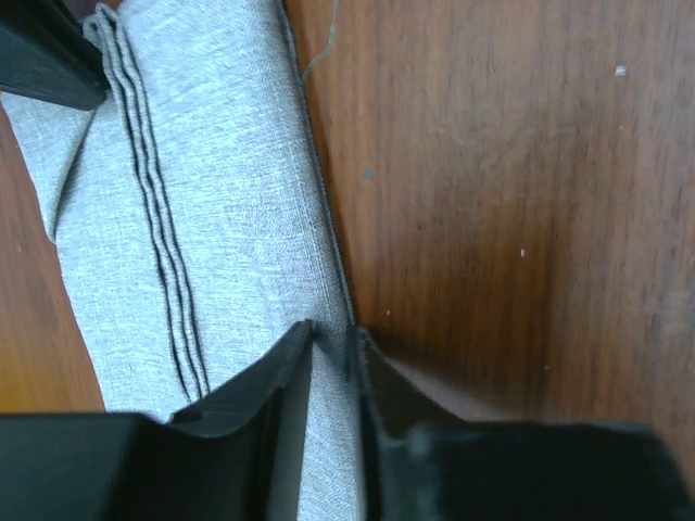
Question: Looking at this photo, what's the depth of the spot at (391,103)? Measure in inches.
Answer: 4.9 in

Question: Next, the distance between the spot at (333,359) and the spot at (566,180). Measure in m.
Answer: 0.091 m

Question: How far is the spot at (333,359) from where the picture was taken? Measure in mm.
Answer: 147 mm

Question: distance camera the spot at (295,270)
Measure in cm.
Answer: 14.5 cm

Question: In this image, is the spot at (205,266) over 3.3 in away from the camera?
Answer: yes

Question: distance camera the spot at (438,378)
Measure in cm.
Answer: 14.0 cm

